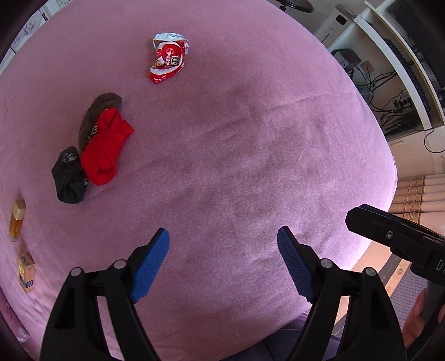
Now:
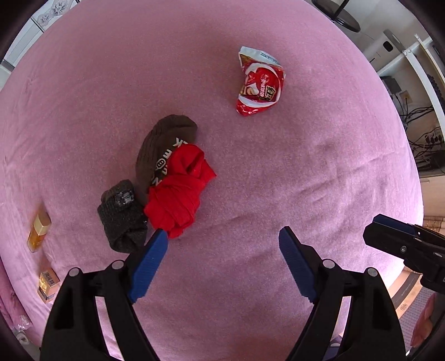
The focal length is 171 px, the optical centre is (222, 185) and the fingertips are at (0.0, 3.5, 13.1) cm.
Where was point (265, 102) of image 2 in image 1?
[170, 68]
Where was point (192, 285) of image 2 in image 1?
[123, 234]
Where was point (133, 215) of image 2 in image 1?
[74, 170]
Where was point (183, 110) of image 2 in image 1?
[112, 89]
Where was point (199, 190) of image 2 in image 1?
[121, 142]
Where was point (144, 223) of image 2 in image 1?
[82, 176]
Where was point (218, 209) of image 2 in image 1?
[136, 157]
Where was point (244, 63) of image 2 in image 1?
[156, 45]
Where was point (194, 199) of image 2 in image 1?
[112, 146]
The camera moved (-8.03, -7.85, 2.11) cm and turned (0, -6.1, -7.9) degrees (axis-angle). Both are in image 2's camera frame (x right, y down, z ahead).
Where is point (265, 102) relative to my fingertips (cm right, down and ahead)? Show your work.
Same point in image 1: (170, 68)
Lens distortion: too large to triangulate
Estimated depth ≈ 18.1 cm
Right of the camera ≈ 5.1 cm
Down from the camera ≈ -9.8 cm
From the fingertips = (right, down, depth) - fingertips = (5.1, -9.8, 18.1) - (0.0, 3.5, 13.1) = (5.1, -13.3, 5.0) cm
Between the fingers? no
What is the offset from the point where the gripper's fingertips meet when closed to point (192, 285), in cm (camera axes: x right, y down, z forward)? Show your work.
Same point in image 1: (123, 234)
Lens distortion: too large to triangulate
Estimated depth ≈ 18.8 cm
Right of the camera ≈ -3.8 cm
Down from the camera ≈ 12.8 cm
From the fingertips = (right, down, depth) - fingertips = (-3.8, 12.8, 18.8) - (0.0, 3.5, 13.1) = (-3.8, 9.3, 5.7) cm
Between the fingers? no
